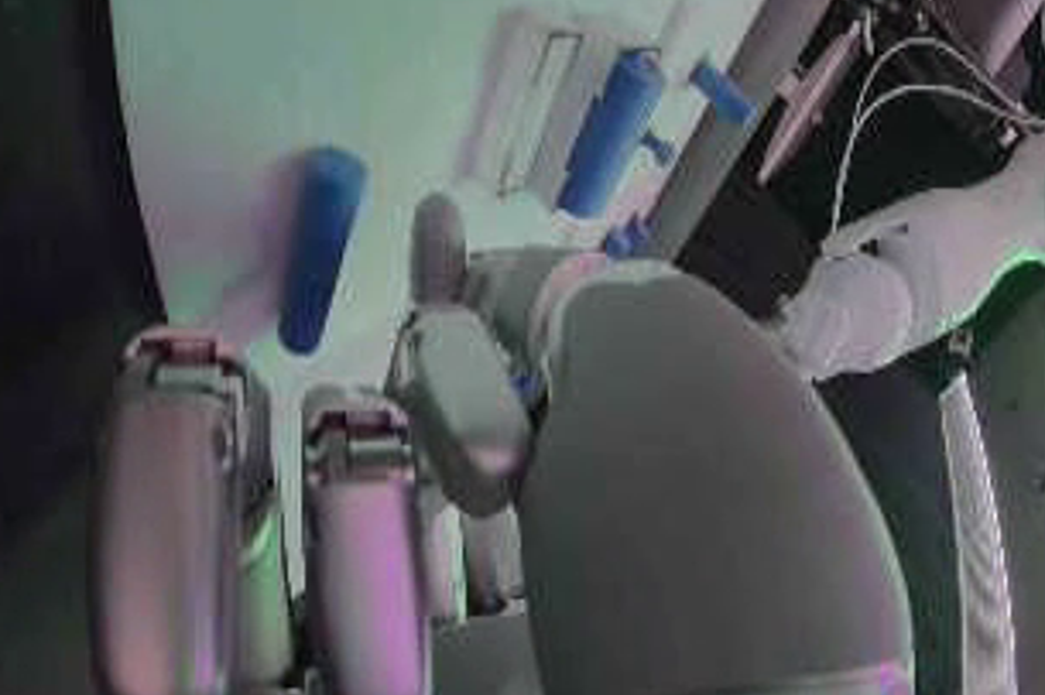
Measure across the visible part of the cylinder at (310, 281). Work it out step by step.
Actual span ≈ 5.3 cm
Endpoints: (296, 355), (337, 150)
Apparent span = √((337 − 296)² + (355 − 150)²) = 209 px
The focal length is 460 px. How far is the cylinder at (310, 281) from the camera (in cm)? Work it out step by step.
Depth = focal length × actual span / apparent span = 460 × 5.3 / 209 = 11.7 cm
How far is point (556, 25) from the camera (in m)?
0.13
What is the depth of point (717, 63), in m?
0.29
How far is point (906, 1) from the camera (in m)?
0.52
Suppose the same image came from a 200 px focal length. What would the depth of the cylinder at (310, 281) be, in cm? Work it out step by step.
Depth = focal length × actual span / apparent span = 200 × 5.3 / 209 = 5.1 cm
